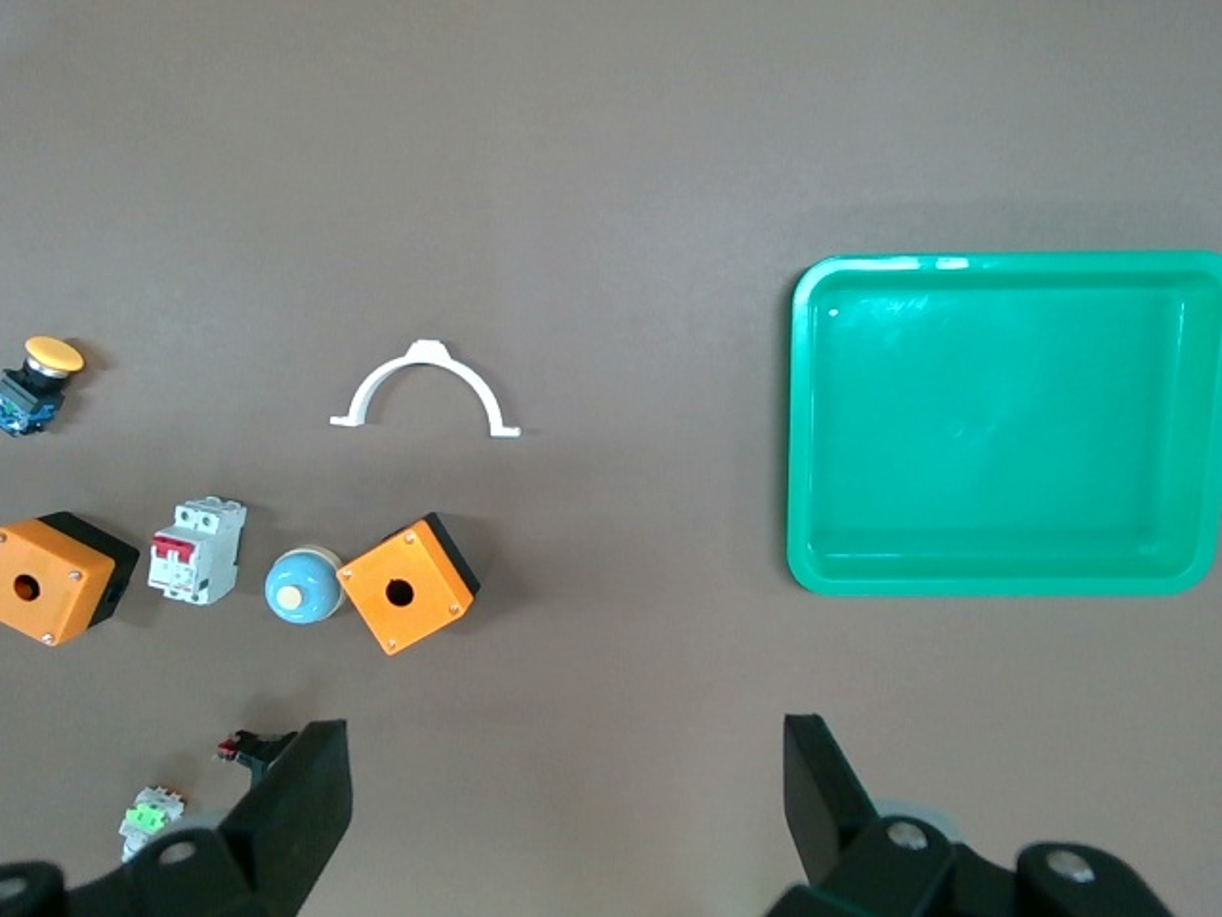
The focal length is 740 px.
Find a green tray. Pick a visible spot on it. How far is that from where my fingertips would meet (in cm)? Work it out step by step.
Where the fingertips would meet: pixel (566, 730), depth: about 16.4 cm
Green tray: pixel (1003, 425), depth: about 58.5 cm
Forward = object depth - fingertip depth = 58.5 - 16.4 = 42.1 cm
Right of the fingertips: about 32.0 cm
Down from the fingertips: about -8.9 cm
Distance = sqrt(forward^2 + right^2 + down^2) = sqrt(42.1^2 + 32.0^2 + (-8.9)^2) = 53.6 cm
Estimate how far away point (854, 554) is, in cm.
60.4
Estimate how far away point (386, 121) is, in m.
0.569
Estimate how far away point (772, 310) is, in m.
0.580
